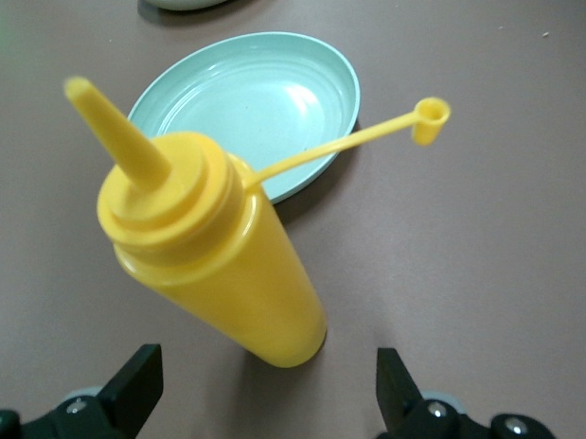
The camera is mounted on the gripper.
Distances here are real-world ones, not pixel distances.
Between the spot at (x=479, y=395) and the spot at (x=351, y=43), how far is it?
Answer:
approx. 309 millimetres
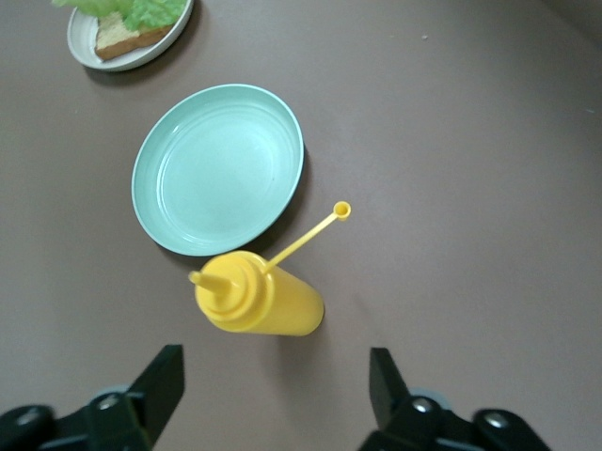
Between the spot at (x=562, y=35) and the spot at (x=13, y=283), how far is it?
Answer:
approx. 663 millimetres
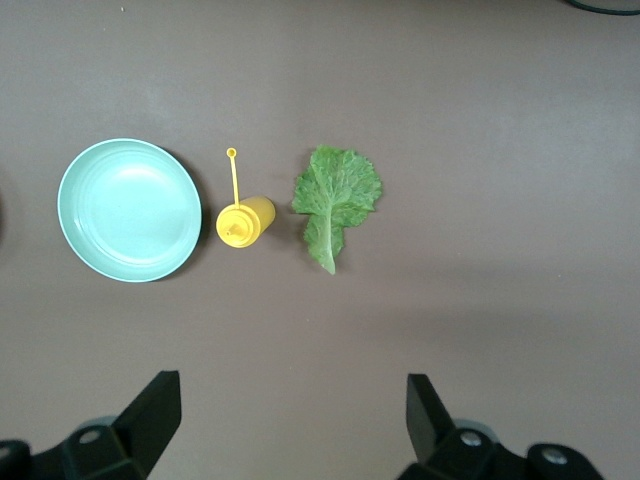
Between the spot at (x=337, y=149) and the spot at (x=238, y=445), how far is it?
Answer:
approx. 490 millimetres
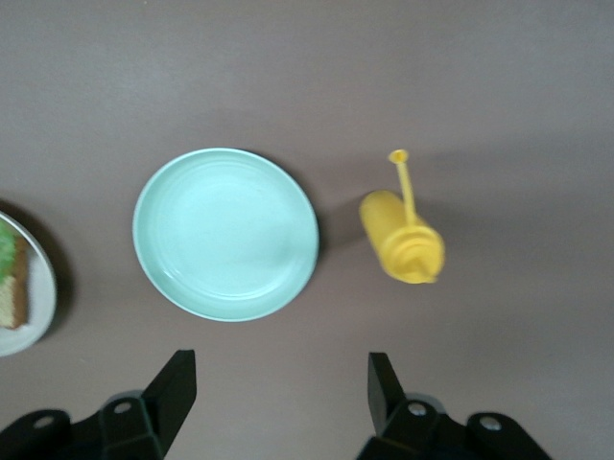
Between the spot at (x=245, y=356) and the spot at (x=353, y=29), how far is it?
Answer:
approx. 399 millimetres
